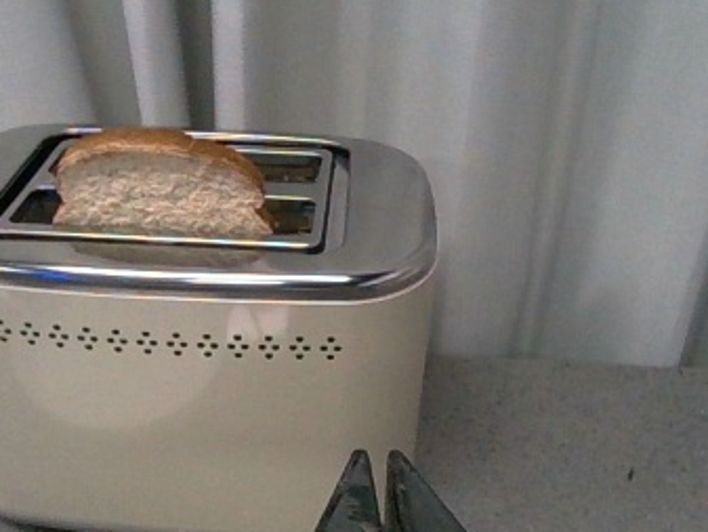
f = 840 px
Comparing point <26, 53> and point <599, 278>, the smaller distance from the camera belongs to point <26, 53>.
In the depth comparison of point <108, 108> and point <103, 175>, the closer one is point <103, 175>.
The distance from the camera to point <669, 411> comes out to 22 in.
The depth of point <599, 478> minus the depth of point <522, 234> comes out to -3 in.
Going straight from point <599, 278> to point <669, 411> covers 4 in.
